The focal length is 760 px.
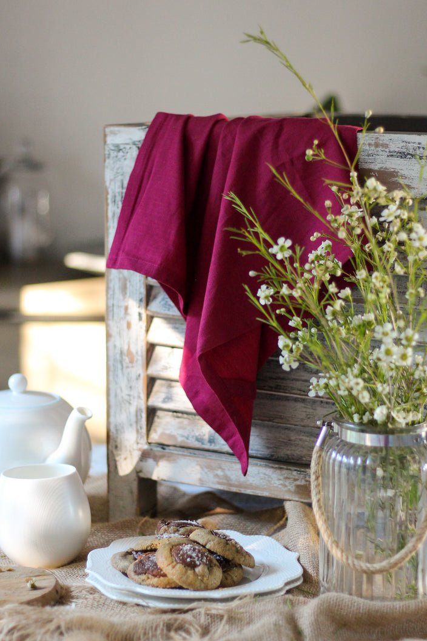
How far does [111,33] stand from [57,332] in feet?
3.59

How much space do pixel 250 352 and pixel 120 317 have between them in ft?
0.93

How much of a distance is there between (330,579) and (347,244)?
43 centimetres

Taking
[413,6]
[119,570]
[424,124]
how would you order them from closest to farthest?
[119,570], [424,124], [413,6]

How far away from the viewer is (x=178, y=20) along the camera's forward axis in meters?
2.61

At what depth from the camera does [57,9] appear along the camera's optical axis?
108 inches

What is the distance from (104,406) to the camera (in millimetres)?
2438

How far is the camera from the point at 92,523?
1.33m

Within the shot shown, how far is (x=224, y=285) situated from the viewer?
1.09m

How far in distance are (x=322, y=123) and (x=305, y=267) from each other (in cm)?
26

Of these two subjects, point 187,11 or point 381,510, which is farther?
point 187,11

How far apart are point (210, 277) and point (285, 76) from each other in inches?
65.1

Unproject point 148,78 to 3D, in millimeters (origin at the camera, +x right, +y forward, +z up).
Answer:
(-230, 2684, 855)

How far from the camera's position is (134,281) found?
1286 millimetres

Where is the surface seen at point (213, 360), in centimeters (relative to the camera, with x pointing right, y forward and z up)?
(0, 111, -6)

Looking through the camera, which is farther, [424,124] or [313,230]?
[424,124]

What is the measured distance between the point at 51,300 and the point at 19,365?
0.24 meters

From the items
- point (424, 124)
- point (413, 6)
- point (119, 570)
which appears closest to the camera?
point (119, 570)

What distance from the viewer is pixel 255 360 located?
1135mm

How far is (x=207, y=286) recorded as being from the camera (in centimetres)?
109

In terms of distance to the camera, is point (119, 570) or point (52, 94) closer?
point (119, 570)

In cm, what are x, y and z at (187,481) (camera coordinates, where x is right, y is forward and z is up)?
(-4, 128, -27)

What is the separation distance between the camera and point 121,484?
4.39ft
